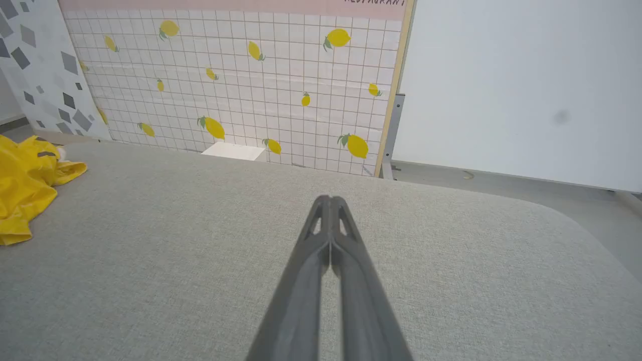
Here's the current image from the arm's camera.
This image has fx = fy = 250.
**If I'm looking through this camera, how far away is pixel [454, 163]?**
~1114 mm

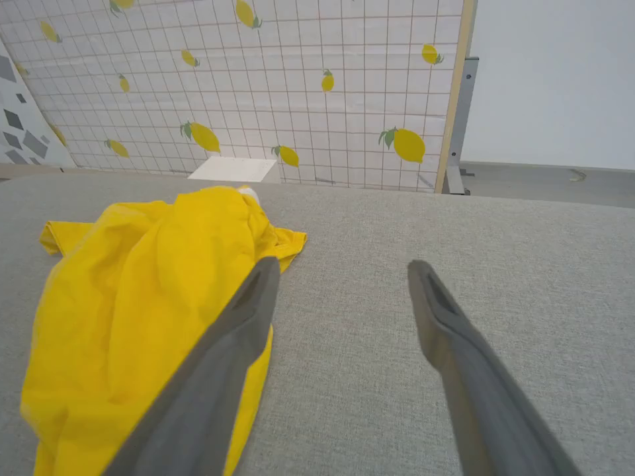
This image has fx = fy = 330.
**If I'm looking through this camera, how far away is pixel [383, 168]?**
~895 mm

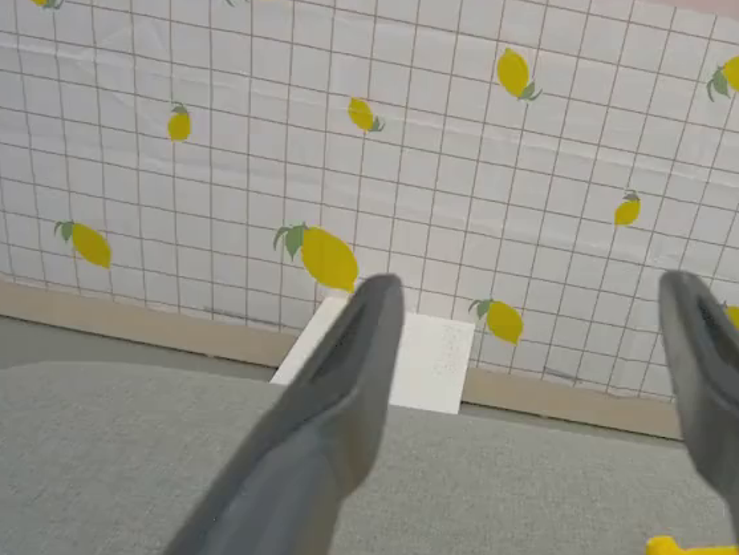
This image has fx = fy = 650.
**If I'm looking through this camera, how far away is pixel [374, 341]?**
~98 mm

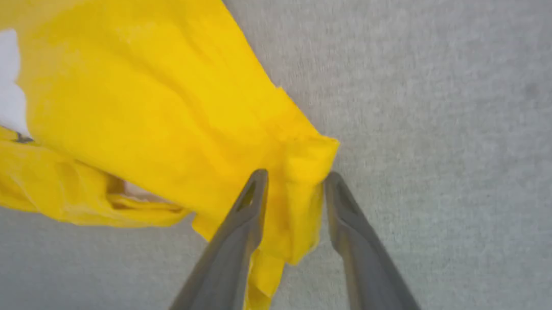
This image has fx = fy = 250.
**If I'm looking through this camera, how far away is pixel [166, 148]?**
~142 mm

